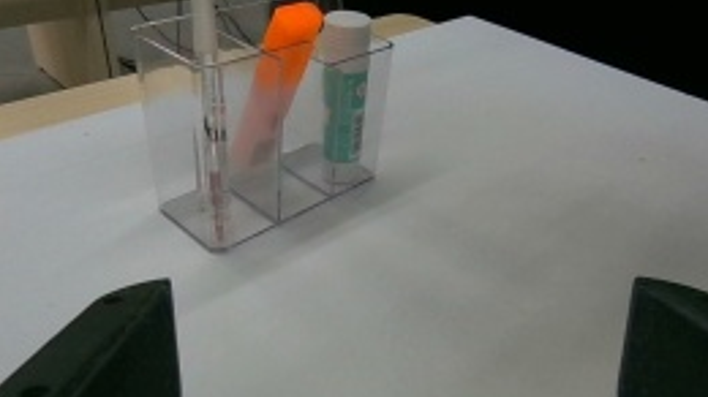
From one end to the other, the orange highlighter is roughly 8.2 cm.
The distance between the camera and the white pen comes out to 27.5 cm.
